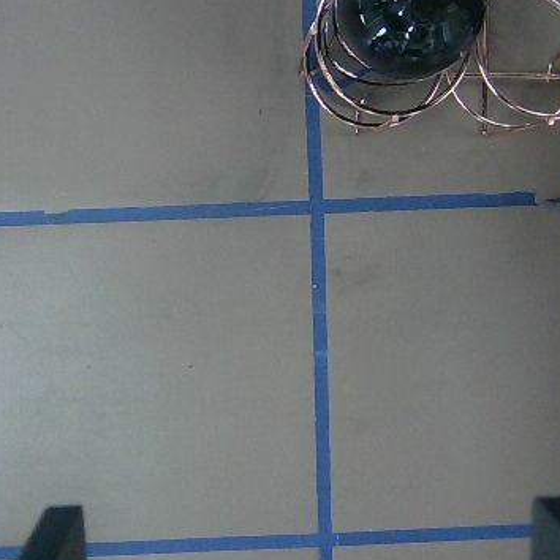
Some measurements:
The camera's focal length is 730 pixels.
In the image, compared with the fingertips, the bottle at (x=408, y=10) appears higher.
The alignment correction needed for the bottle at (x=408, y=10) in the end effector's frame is 5.8 centimeters to the right and 14.8 centimeters up.
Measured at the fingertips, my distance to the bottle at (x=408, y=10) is 23.9 centimeters.
